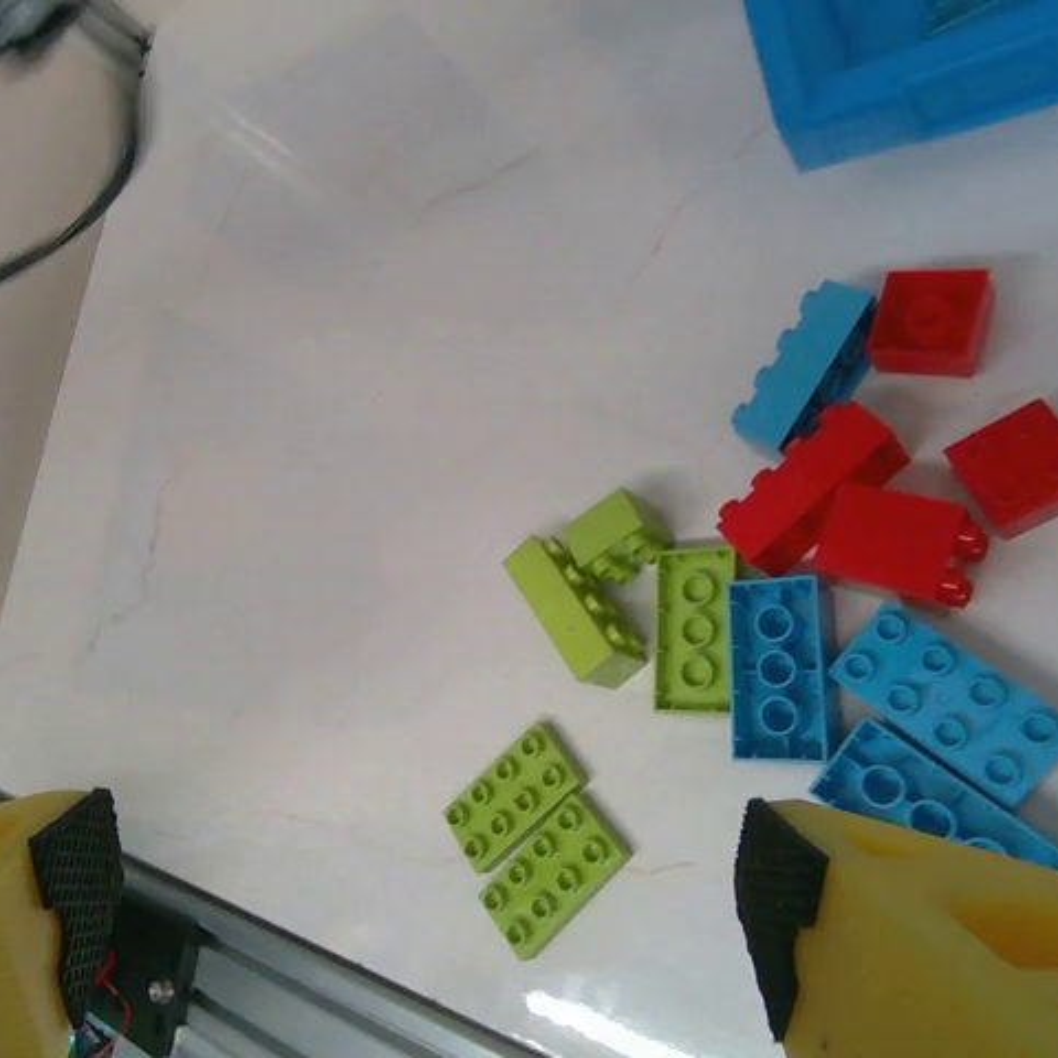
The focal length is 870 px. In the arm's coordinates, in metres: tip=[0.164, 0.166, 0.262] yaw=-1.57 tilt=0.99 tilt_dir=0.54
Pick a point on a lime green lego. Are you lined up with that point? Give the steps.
Lime green lego: pixel (576, 849)
Where the gripper would land, going straight down: (901, 833)
Error right in the image ≈ -0.116 m
Error up in the image ≈ -0.007 m
Image right, in the arm's axes = (cos(yaw), sin(yaw)) = (cos(-1.57), sin(-1.57)) = (0.001, -1.000)
Image up, in the arm's axes = (-sin(yaw), cos(yaw)) = (1.000, 0.001)
Move = error right * image right + error up * image up = -0.116 * (0.001, -1.000) + (-0.007) * (1.000, 0.001) = (-0.007, 0.116) m
Goal = tip + move = (0.164, 0.166) + (-0.007, 0.116) = (0.157, 0.282) m
Length of the move = sqrt((-0.007)^2 + 0.116^2) = 0.116 m
Lined up (within 0.02 m)? 0.116 >= 0.02, so no
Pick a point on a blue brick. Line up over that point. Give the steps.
Blue brick: pixel (997, 732)
Where the gripper would land, going straight down: (901, 833)
Error right in the image ≈ 0.034 m
Error up in the image ≈ 0.029 m
Image right, in the arm's axes = (cos(yaw), sin(yaw)) = (cos(-1.57), sin(-1.57)) = (0.001, -1.000)
Image up, in the arm's axes = (-sin(yaw), cos(yaw)) = (1.000, 0.001)
Move = error right * image right + error up * image up = 0.034 * (0.001, -1.000) + 0.029 * (1.000, 0.001) = (0.029, -0.034) m
Goal = tip + move = (0.164, 0.166) + (0.029, -0.034) = (0.193, 0.132) m
Length of the move = sqrt(0.029^2 + (-0.034)^2) = 0.045 m
Already lined up (within 0.02 m)? 0.045 >= 0.02, so no
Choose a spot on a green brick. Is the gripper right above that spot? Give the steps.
Green brick: pixel (536, 772)
Where the gripper would land, going straight down: (901, 833)
Error right in the image ≈ -0.133 m
Error up in the image ≈ 0.024 m
Image right, in the arm's axes = (cos(yaw), sin(yaw)) = (cos(-1.57), sin(-1.57)) = (0.001, -1.000)
Image up, in the arm's axes = (-sin(yaw), cos(yaw)) = (1.000, 0.001)
Move = error right * image right + error up * image up = -0.133 * (0.001, -1.000) + 0.024 * (1.000, 0.001) = (0.024, 0.133) m
Goal = tip + move = (0.164, 0.166) + (0.024, 0.133) = (0.188, 0.299) m
Length of the move = sqrt(0.024^2 + 0.133^2) = 0.135 m
Lined up (within 0.02 m)? 0.135 >= 0.02, so no
